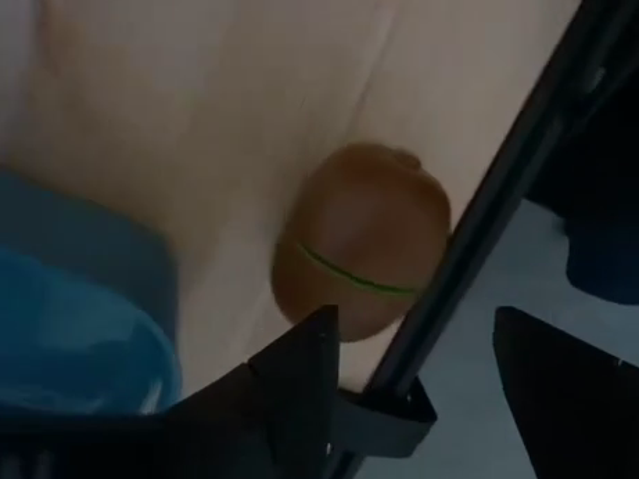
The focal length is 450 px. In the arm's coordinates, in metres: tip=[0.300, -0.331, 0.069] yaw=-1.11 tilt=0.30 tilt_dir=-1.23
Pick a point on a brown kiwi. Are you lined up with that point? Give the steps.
Brown kiwi: at (354, 201)
Spot straight below the gripper: (350, 238)
Error right in the picture ≈ -0.006 m
Error up in the picture ≈ 0.022 m
Picture right, in the arm's axes = (cos(yaw), sin(yaw)) = (cos(-1.11), sin(-1.11)) = (0.445, -0.896)
Picture up, in the arm's axes = (-sin(yaw), cos(yaw)) = (0.896, 0.445)
Move = error right * picture right + error up * picture up = -0.006 * (0.445, -0.896) + 0.022 * (0.896, 0.445) = (0.017, 0.015) m
New position = tip + move = (0.300, -0.331) + (0.017, 0.015) = (0.317, -0.316) m
Length of the move = sqrt(0.017^2 + 0.015^2) = 0.023 m
Lined up (within 0.02 m)? 0.023 >= 0.02, so no
